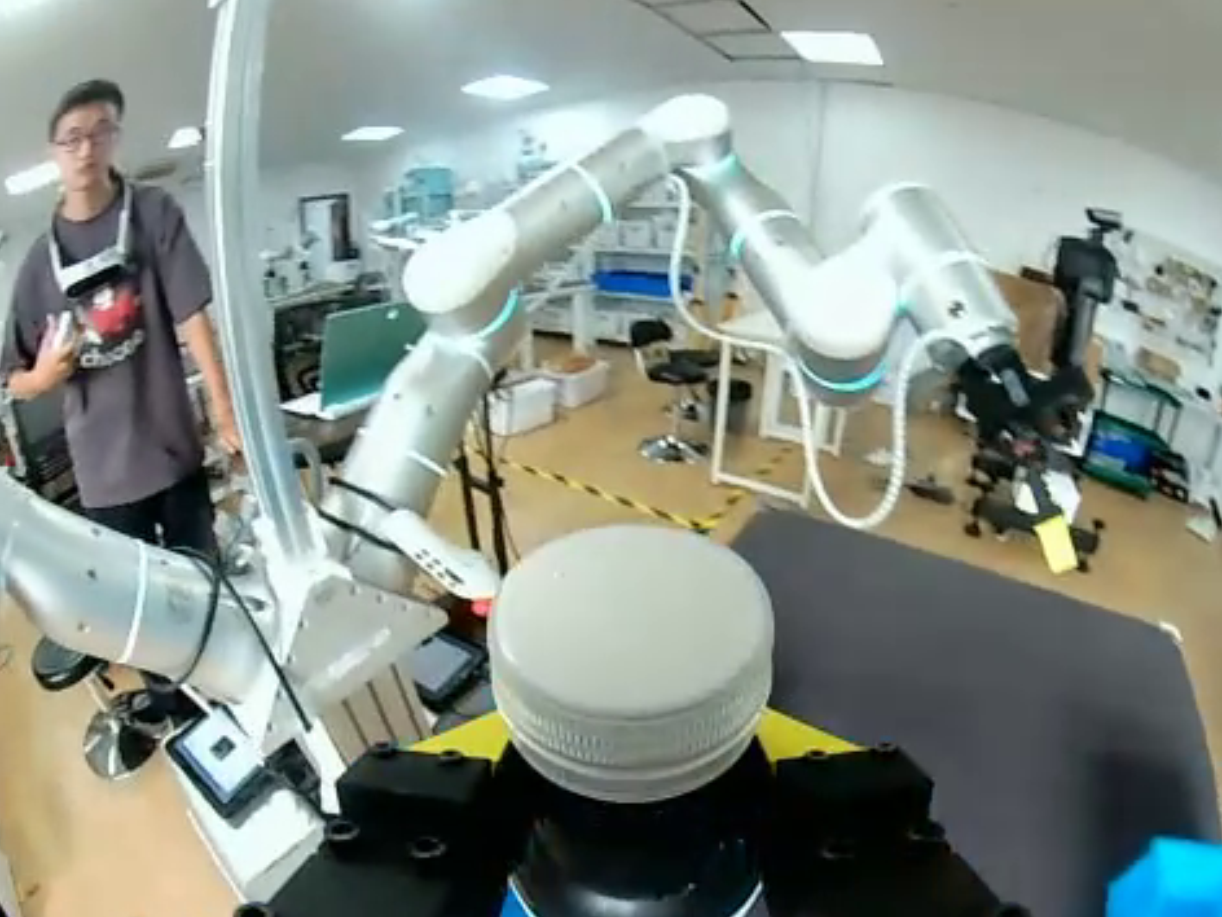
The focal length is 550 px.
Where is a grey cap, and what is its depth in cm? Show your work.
Position in the image: (633, 630)
Opposite edges: (493, 664), (770, 664)
Apparent size = 770 − 493 = 277 px
Real size ≈ 4.4 cm
Depth = focal length × real size / apparent size = 550 × 4.4 / 277 = 8.7 cm
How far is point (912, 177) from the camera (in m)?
3.340
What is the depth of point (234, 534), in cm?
42.3
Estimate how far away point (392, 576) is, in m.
0.561
